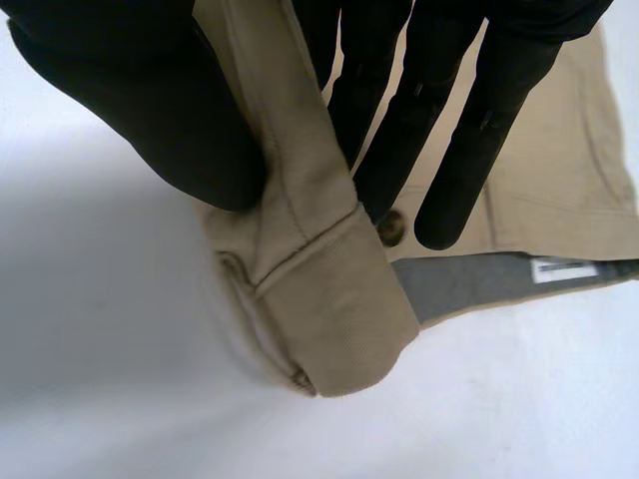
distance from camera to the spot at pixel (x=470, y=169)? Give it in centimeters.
12.2
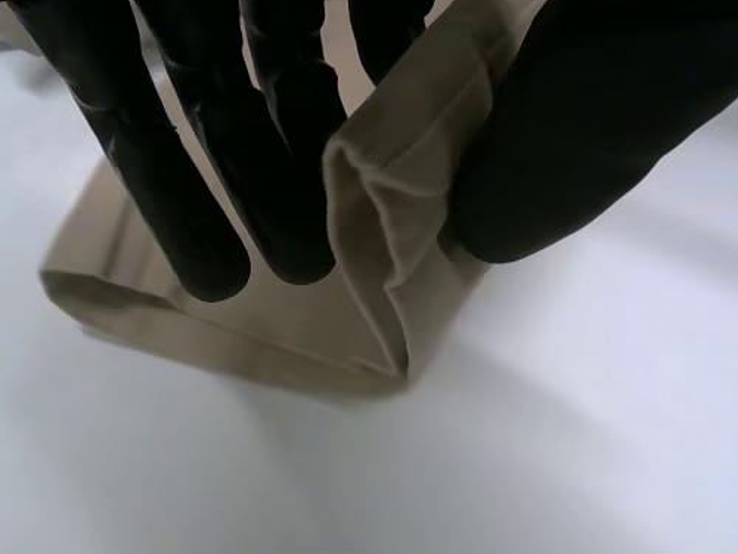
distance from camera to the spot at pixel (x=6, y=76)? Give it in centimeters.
35.3
